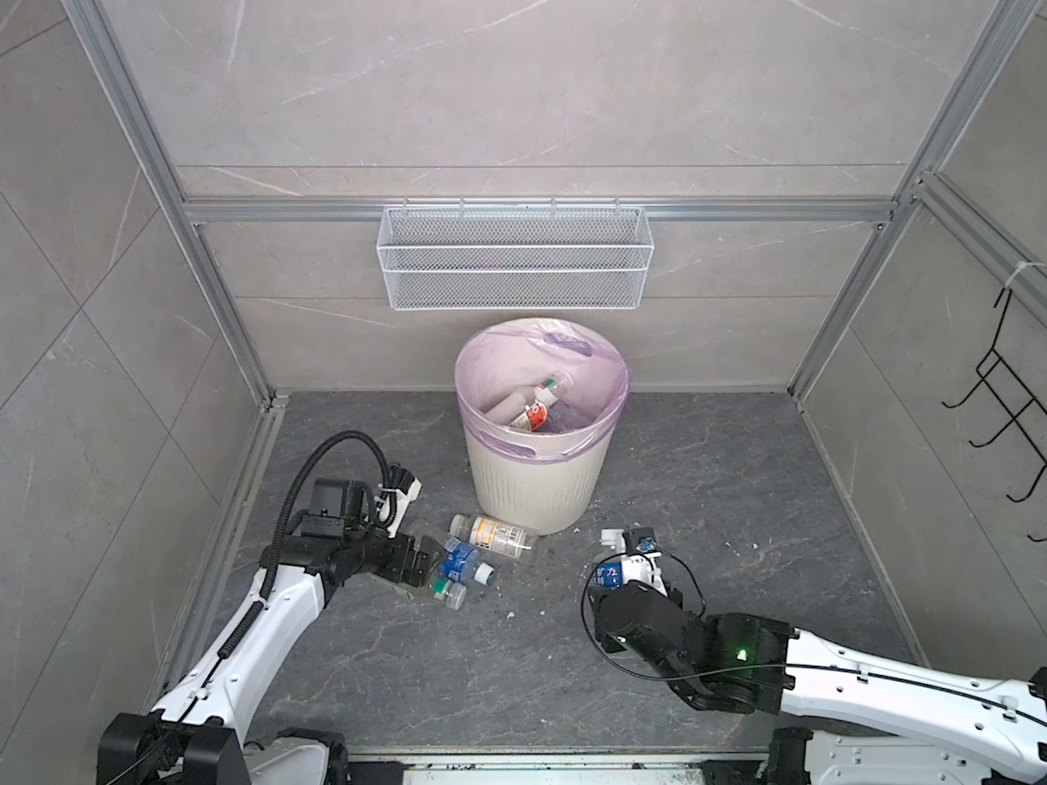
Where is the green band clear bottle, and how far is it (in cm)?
(454, 596), 88.5 cm
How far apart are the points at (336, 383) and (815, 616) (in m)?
1.034
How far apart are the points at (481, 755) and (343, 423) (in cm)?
68.5
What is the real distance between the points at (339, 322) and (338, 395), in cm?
17.6
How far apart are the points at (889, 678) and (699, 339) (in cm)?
80.4
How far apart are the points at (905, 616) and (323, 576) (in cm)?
97.0
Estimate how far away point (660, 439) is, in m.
1.153
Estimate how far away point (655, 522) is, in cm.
102.3
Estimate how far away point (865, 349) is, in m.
1.065
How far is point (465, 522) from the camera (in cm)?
96.5
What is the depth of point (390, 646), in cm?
88.3
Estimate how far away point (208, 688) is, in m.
0.443
